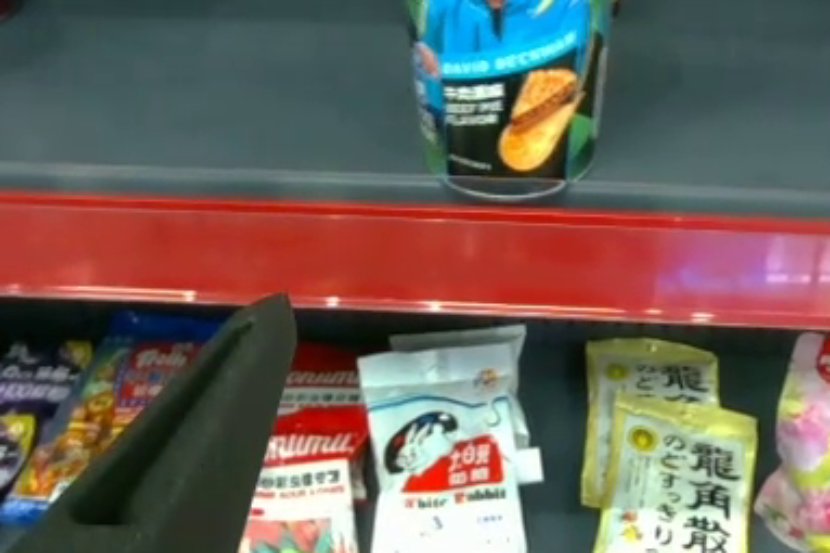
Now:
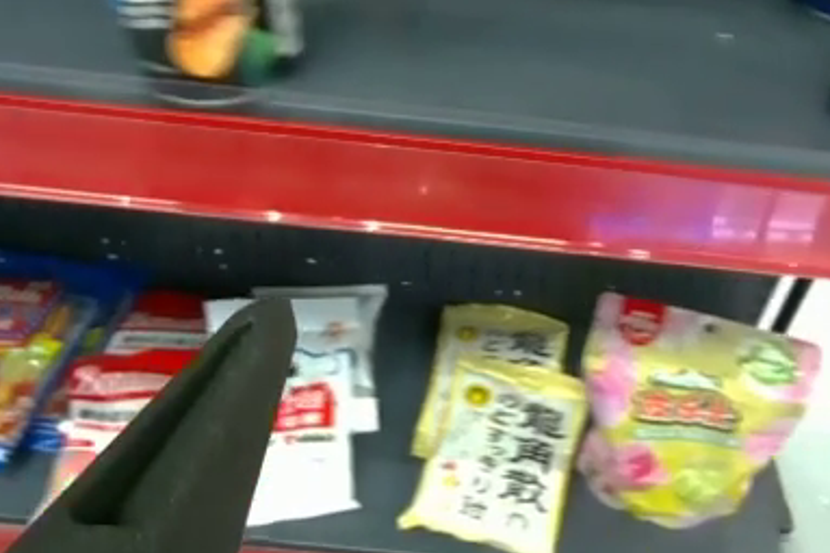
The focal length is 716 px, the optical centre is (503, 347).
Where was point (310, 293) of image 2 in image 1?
[455, 339]
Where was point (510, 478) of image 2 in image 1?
[692, 526]
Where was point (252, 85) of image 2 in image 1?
[568, 176]
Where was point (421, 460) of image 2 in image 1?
[594, 511]
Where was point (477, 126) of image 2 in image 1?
[813, 203]
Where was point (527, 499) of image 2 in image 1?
[712, 548]
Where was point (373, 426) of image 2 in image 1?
[538, 476]
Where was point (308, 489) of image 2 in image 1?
[483, 548]
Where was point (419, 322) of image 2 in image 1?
[561, 359]
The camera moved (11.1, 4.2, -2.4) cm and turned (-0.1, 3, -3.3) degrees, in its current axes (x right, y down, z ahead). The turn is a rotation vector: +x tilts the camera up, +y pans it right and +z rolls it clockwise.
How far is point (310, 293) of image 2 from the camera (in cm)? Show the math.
Match in image 1: (455, 339)
Lens distortion: small
Corrected for the turn = (455, 339) rotated by (0.1, -3, 3.3) degrees = (418, 334)
Parallax in x = 418 - 310 = 108 px
Pixels from centre = 418 - 503 = -85 px
Depth = (focal length * move right - pixels from centre * move ahead) / parallax = (716 * 11.1 - (-85) * (-2.4)) / 108 = (7947.6 - 204) / 108 = 7743.6 / 108 = 71.7 cm
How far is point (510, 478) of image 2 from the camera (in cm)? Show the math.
Match in image 1: (692, 526)
Lens distortion: small
Corrected for the turn = (692, 526) rotated by (0.1, -3, 3.3) degrees = (642, 532)
Parallax in x = 642 - 510 = 132 px
Pixels from centre = 642 - 503 = 139 px
Depth = (focal length * move right - pixels from centre * move ahead) / parallax = (716 * 11.1 - 139 * (-2.4)) / 132 = (7947.6 - (-333.6)) / 132 = 8281.2 / 132 = 62.7 cm
